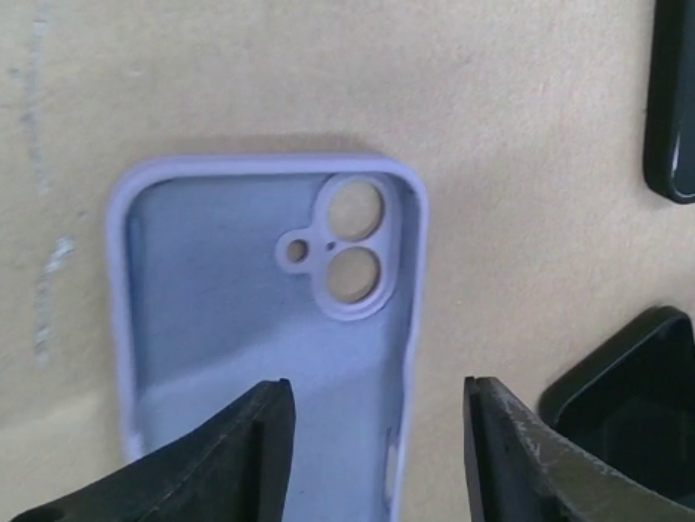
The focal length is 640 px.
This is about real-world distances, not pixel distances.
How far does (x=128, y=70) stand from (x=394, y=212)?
73mm

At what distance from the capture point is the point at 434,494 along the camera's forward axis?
0.220 m

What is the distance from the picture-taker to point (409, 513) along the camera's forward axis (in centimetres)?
21.9

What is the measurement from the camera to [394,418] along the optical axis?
19.7cm

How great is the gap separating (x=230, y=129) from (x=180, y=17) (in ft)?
0.082

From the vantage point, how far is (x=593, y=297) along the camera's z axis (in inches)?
8.53

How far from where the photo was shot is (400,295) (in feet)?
0.597

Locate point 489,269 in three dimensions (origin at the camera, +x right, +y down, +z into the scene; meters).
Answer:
(0.044, 0.003, 0.193)

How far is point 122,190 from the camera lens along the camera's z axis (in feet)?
0.471

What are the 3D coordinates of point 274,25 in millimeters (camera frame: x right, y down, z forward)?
(-15, -51, 144)

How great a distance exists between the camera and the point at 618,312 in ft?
0.740

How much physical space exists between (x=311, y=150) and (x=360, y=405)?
0.078 m

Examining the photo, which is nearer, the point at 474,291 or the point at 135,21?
the point at 135,21

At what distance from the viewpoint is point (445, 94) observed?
166mm

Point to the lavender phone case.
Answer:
[260,367]

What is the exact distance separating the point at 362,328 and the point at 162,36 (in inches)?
3.52

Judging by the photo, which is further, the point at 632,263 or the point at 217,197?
the point at 632,263

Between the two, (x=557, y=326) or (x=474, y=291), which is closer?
(x=474, y=291)
